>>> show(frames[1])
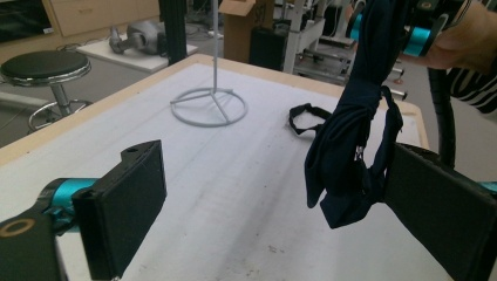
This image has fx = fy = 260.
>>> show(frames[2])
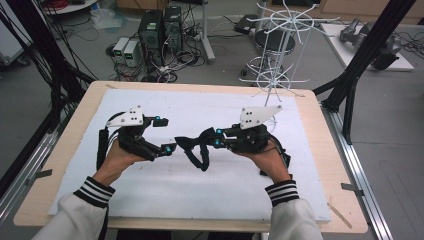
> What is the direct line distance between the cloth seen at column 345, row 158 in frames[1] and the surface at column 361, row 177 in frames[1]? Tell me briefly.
About 1.3 centimeters, straight-line.
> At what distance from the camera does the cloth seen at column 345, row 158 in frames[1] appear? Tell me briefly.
About 13.5 centimeters from the camera.
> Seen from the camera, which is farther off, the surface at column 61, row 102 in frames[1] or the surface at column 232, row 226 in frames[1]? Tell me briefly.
The surface at column 61, row 102 in frames[1] lies farther out.
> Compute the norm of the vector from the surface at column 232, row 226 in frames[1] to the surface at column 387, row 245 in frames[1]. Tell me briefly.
approx 16.5 centimeters
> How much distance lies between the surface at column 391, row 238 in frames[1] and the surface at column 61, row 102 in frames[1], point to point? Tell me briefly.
I'd say 140.2 centimeters.
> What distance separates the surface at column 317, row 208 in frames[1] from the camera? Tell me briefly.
29.9 centimeters from the camera.
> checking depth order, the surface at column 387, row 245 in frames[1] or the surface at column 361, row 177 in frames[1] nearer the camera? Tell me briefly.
That's the surface at column 361, row 177 in frames[1].
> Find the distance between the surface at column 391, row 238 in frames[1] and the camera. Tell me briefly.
It's about 27.4 centimeters away.
